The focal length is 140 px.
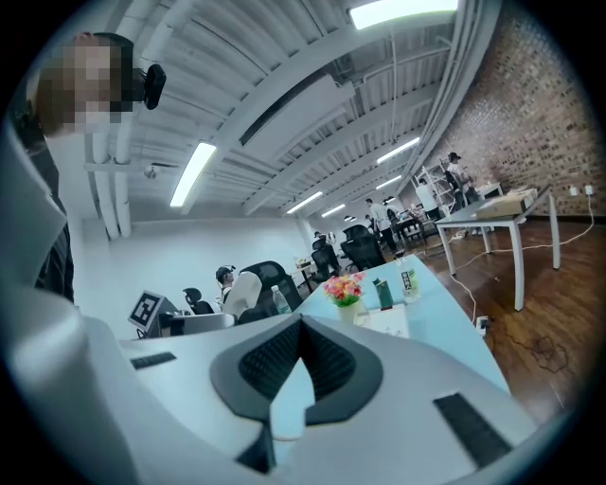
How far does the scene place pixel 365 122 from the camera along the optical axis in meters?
2.02

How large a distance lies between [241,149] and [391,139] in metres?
3.44

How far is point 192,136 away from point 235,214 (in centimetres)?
215.5

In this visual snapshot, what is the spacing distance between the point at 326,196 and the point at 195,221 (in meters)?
4.14

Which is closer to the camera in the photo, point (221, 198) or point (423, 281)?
point (423, 281)

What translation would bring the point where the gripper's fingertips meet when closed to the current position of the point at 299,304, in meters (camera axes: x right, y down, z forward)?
(-0.020, 0.383, 0.852)

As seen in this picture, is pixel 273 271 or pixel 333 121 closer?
pixel 273 271

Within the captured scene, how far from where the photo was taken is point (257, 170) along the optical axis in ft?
8.73

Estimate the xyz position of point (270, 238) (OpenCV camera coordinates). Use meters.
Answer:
(-0.943, -0.121, 4.009)

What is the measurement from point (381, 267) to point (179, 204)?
8.314 feet

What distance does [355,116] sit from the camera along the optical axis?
2015 mm

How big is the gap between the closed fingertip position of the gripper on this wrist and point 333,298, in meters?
0.45

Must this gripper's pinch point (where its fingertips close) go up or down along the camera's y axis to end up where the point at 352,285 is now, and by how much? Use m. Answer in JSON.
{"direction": "down", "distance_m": 0.093}

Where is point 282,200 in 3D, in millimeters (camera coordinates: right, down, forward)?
(-648, -1313, 4329)

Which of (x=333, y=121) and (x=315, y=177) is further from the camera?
(x=315, y=177)

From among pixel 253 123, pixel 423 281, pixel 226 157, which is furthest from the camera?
pixel 226 157

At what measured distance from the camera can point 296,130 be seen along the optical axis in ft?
5.46

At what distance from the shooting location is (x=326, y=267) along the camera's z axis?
2.66 metres

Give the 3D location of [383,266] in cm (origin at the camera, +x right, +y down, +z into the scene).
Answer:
(58.4, 17.5, 95.2)

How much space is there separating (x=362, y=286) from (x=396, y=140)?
4.21 m

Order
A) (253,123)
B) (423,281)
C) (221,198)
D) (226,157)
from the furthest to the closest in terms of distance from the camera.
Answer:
(221,198) > (226,157) > (253,123) > (423,281)

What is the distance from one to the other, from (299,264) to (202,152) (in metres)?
3.11

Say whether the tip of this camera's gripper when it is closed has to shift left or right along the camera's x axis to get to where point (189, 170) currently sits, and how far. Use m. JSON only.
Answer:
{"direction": "left", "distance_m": 1.228}

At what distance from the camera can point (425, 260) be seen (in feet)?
7.30

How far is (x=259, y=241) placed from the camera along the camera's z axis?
12.108ft

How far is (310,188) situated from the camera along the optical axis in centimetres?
443.5

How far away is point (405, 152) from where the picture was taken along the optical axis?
3.64 metres
